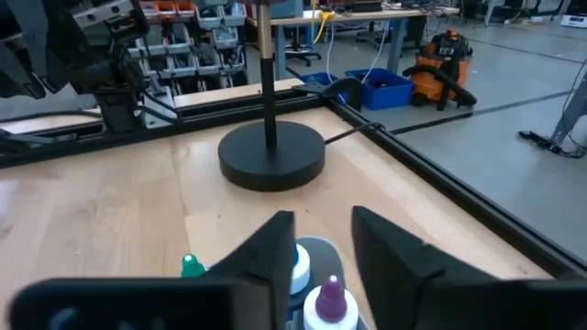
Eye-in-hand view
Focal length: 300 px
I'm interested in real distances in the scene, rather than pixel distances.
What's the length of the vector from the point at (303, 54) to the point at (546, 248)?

~3552 mm

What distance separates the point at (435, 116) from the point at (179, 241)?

~2532 mm

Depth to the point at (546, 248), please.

~279 mm

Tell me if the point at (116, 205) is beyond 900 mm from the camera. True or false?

False

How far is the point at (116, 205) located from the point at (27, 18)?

~213 mm

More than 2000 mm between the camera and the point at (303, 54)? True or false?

True

